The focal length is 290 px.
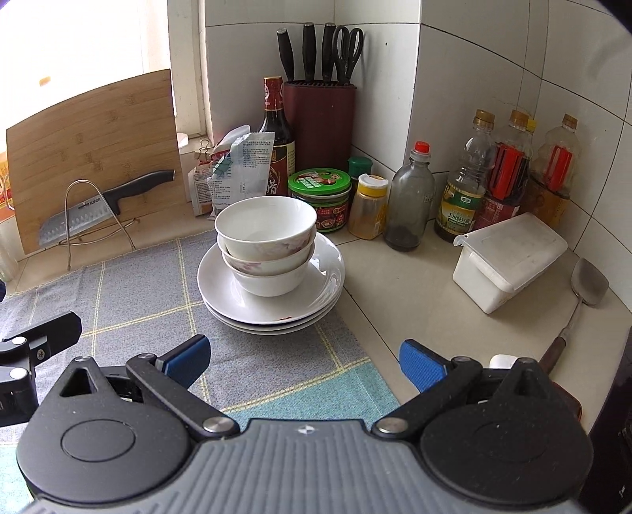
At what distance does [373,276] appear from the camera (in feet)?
1.357

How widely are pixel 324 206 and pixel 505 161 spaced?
0.312 metres

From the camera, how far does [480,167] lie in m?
0.387

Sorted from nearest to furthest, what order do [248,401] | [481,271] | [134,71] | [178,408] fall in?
[178,408], [248,401], [481,271], [134,71]

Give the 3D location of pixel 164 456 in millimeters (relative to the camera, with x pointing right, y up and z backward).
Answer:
(-27, -36, -44)

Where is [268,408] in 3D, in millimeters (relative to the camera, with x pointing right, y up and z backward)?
(-38, -138, -269)

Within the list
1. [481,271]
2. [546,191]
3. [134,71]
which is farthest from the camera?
[134,71]

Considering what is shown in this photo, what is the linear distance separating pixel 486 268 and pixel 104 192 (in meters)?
0.579

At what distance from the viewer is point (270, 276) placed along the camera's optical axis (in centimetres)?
30.9

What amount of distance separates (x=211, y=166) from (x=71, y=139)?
27.8cm

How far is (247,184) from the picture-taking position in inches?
18.85

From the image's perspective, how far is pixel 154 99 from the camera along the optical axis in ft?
1.273

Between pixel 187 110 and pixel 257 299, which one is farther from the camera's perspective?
pixel 187 110

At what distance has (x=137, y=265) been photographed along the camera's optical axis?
16.72 inches

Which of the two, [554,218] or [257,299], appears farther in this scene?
[554,218]

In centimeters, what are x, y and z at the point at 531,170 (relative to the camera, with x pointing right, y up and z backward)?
(44.6, 19.6, -42.9)

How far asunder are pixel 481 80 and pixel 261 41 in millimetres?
391

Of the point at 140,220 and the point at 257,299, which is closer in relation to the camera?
the point at 257,299

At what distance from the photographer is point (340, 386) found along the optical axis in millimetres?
288

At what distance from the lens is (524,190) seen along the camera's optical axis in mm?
399

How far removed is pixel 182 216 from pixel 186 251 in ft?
0.386

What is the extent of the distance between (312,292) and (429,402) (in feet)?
0.967

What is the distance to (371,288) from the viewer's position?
0.397 metres
